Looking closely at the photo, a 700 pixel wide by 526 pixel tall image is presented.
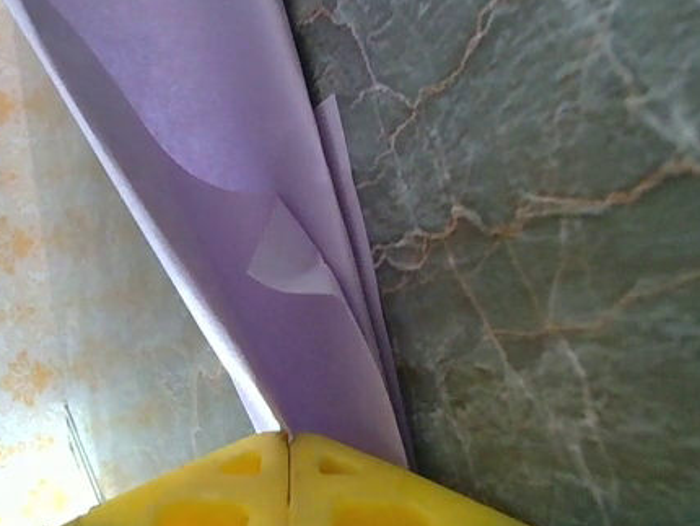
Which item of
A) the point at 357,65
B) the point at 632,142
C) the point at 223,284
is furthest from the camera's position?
the point at 223,284

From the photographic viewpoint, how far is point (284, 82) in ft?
0.30

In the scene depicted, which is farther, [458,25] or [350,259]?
[350,259]

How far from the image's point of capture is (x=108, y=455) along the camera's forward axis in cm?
39.1

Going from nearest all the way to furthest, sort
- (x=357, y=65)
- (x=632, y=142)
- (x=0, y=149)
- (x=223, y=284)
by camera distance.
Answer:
(x=632, y=142) < (x=357, y=65) < (x=223, y=284) < (x=0, y=149)

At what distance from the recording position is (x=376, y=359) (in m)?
0.09

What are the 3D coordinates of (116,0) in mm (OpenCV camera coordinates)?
(-42, -48, 110)

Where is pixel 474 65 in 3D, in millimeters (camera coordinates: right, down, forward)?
(12, -20, 64)

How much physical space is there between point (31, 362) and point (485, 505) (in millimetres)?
663

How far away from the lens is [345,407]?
3.66 inches

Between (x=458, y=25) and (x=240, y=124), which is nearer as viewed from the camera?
(x=458, y=25)

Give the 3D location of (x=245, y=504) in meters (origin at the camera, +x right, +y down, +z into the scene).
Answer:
(-0.012, 0.027, 0.072)

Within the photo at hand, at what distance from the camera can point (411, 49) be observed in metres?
0.07

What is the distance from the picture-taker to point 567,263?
59 millimetres

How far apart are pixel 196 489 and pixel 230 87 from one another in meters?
0.06

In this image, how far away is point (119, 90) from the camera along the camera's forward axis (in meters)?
0.11

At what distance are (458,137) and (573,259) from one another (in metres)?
0.02

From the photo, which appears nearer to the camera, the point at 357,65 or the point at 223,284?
the point at 357,65

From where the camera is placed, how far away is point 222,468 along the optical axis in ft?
0.26

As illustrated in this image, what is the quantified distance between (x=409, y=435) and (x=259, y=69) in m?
0.06

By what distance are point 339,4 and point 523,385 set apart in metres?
0.05

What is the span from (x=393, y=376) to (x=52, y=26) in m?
0.09

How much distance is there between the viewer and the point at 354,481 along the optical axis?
0.08m
